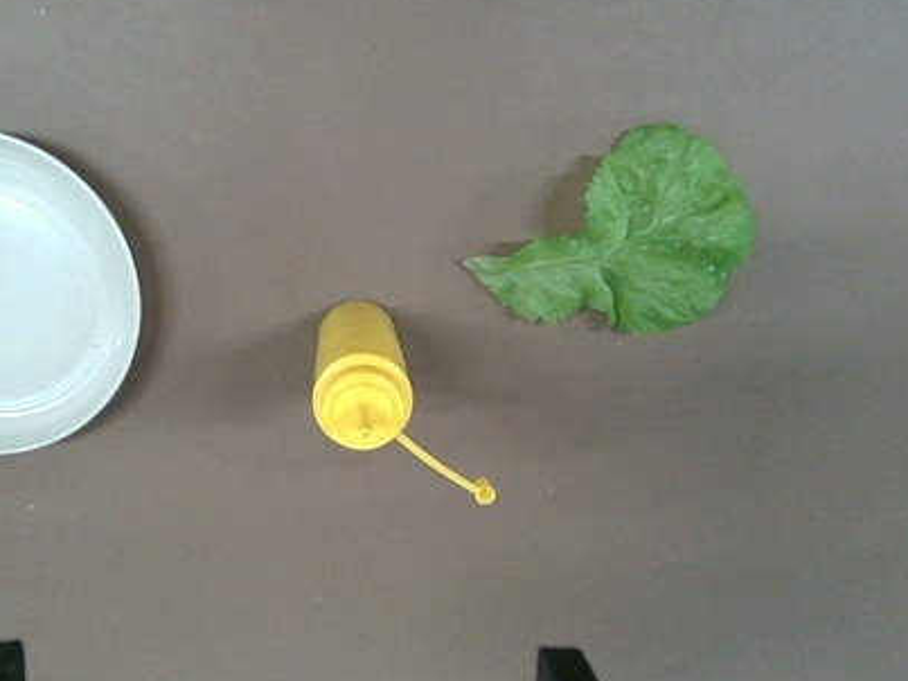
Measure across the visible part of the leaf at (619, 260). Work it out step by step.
True span: about 14.2 cm
Edges: (541, 322), (731, 173)
Span in pixels = sqrt((731 - 541)^2 + (322 - 173)^2) = 241 px
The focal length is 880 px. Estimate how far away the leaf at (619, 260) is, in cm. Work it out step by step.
Depth = focal length * true span / span in pixels = 880 * 14.2 / 241 = 51.9 cm
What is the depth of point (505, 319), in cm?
54.5
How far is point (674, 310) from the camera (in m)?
0.517
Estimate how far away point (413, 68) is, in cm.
50.5
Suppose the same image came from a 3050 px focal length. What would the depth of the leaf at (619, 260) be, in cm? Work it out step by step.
Depth = focal length * true span / span in pixels = 3050 * 14.2 / 241 = 179.7 cm
